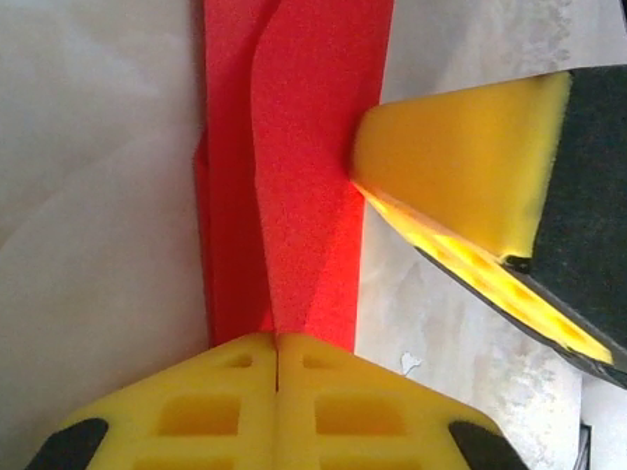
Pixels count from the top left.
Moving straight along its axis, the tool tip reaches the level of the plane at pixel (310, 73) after 3.4 centimetres.
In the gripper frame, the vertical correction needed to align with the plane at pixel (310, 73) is 4.1 centimetres up.
